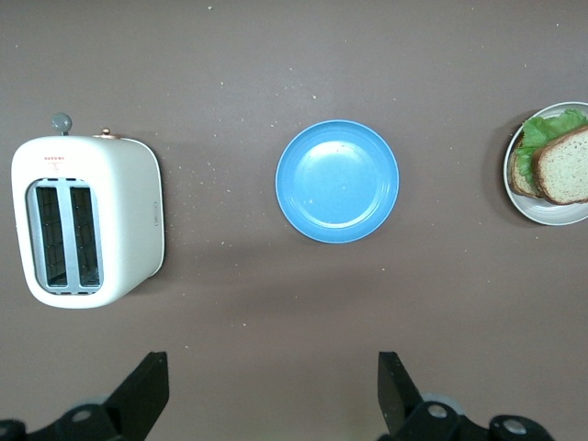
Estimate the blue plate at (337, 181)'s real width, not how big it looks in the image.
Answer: 20.1cm
